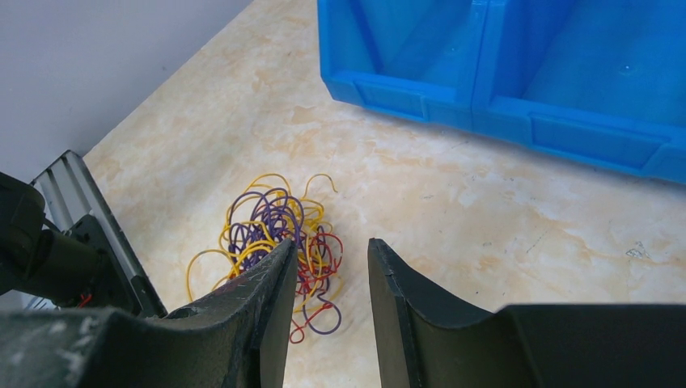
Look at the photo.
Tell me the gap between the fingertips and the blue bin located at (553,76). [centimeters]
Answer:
27.3 cm
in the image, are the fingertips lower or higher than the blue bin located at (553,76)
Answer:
lower
